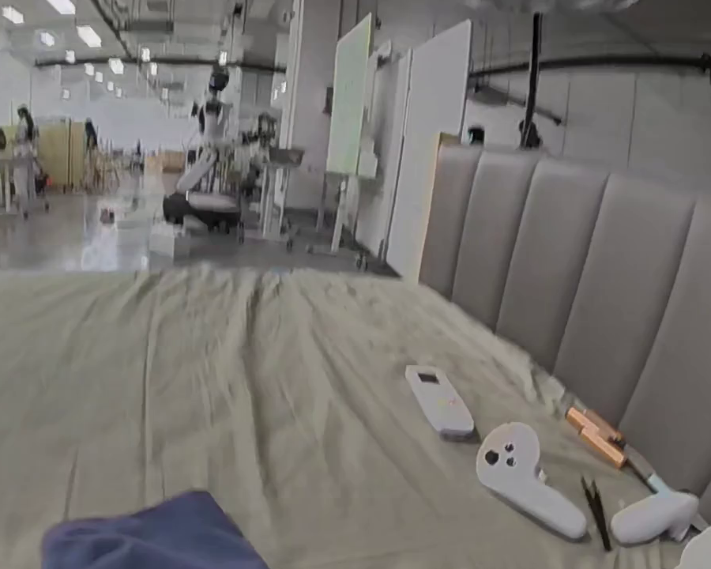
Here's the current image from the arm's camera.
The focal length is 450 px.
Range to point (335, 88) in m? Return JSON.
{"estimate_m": 4.37}
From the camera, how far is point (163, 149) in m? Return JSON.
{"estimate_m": 6.15}
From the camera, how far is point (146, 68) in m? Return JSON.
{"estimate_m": 6.03}
